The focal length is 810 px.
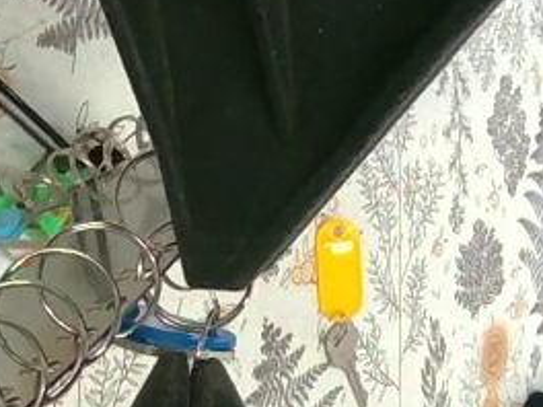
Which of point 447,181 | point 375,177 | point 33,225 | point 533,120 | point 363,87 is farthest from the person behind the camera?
point 533,120

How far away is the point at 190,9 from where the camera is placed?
0.125 metres

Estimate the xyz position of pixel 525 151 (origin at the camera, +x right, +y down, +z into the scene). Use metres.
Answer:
(0.163, -0.033, 0.542)

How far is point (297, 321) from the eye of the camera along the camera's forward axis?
1.208 feet

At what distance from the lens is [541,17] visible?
0.556 m

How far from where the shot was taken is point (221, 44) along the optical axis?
0.413ft

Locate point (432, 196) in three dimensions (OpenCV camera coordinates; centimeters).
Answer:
(8.8, -0.3, 45.7)

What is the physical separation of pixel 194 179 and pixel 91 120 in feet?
0.508

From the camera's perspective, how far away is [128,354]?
29.6cm

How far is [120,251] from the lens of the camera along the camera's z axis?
236 mm

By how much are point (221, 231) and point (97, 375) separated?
163mm

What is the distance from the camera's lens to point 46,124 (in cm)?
26.7

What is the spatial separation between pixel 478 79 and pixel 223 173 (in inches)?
15.14

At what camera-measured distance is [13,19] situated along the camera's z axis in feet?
0.851

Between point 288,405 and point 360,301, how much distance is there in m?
0.060

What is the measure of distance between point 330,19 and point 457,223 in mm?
373

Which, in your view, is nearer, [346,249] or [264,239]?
[264,239]

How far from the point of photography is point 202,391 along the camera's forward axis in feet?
0.393

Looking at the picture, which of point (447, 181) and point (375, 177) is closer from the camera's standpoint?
point (375, 177)

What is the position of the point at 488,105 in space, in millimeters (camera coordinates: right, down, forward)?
(128, -57, 502)

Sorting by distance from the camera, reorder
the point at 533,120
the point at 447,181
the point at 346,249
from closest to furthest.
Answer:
the point at 346,249
the point at 447,181
the point at 533,120

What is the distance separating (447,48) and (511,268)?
17.42 inches

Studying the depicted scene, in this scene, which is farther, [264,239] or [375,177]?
[375,177]
